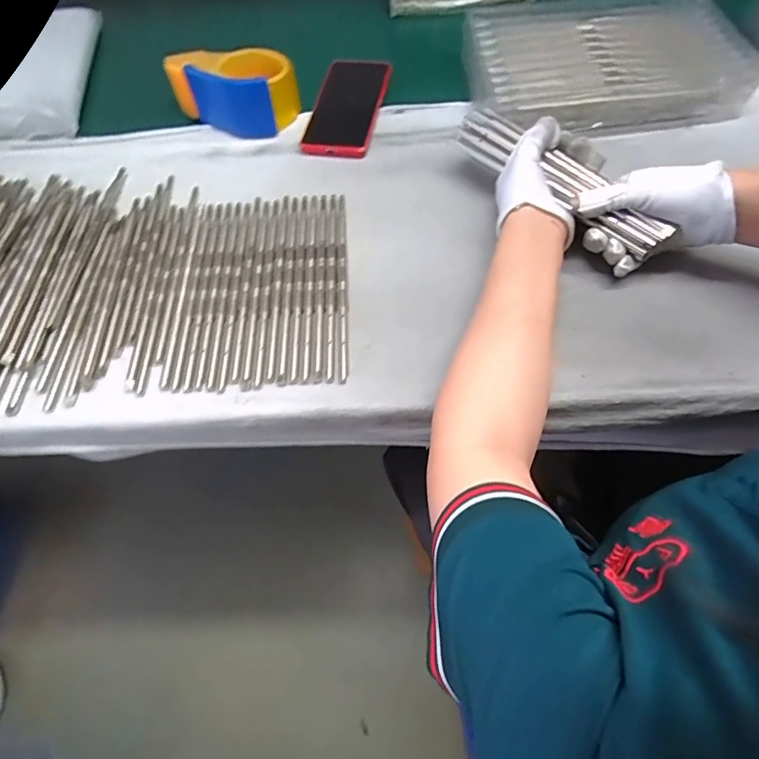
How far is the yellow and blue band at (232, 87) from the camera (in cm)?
52.6
